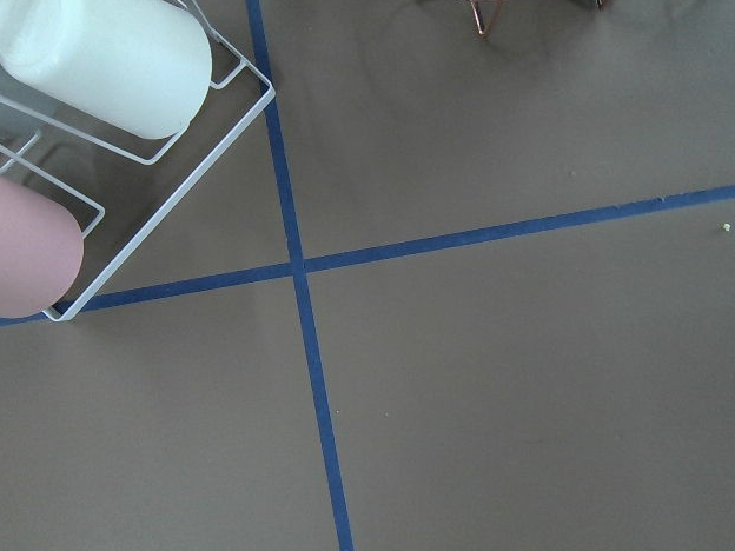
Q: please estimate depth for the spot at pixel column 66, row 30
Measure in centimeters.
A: About 24.0 cm from the camera.
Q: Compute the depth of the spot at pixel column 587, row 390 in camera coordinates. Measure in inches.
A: Maybe 15.6 in.
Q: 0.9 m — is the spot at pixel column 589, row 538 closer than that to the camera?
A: yes
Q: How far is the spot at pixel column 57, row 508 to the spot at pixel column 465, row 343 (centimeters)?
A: I'd say 32.4 cm.
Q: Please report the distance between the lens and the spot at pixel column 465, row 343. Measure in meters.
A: Maybe 0.399 m.
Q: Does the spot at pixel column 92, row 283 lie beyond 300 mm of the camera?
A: yes
